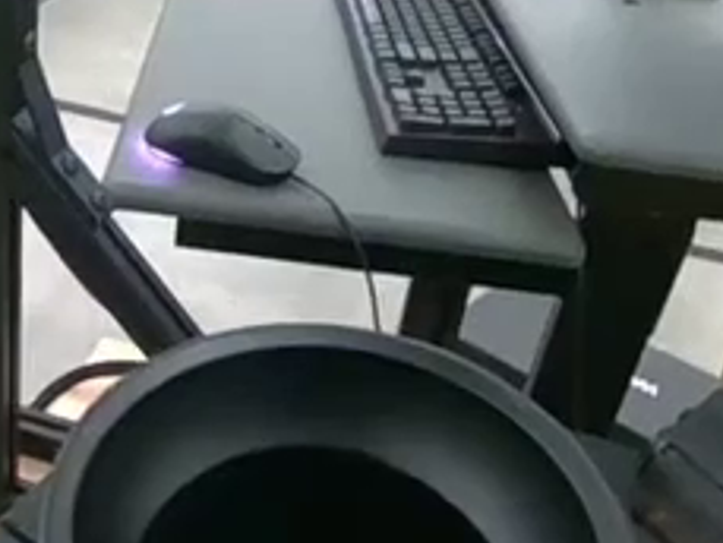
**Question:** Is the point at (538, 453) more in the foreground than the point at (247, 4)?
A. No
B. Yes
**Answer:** B. Yes

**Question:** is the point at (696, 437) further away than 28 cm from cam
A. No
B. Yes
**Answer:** B. Yes

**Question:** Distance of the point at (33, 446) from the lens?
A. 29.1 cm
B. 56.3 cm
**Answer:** B. 56.3 cm

